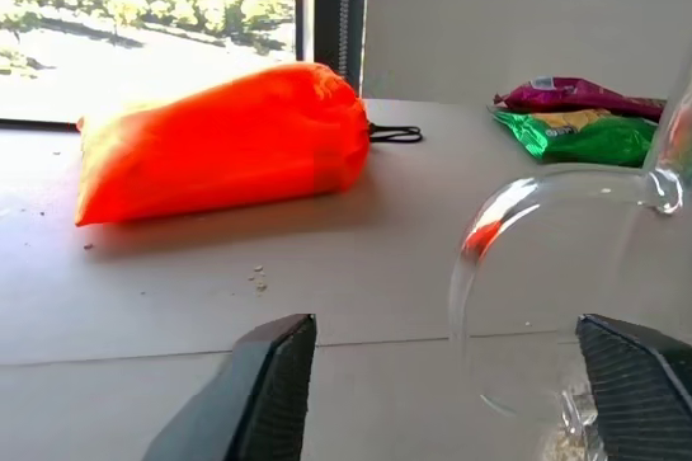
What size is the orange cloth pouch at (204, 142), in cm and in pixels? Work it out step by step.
Actual size ~ 15.4 cm
Endpoints: (82, 159), (368, 121)
Size in pixels = sqrt((368 - 82)**2 + (159 - 121)**2) = 289 px
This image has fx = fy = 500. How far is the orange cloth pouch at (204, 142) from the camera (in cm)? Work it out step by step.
Depth = focal length * actual size / size in pixels = 500 * 15.4 / 289 = 26.6 cm
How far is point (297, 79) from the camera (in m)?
0.279
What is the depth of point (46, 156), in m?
0.298
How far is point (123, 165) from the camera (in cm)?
21.9
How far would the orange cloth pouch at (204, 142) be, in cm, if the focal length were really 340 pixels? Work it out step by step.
Depth = focal length * actual size / size in pixels = 340 * 15.4 / 289 = 18.1 cm
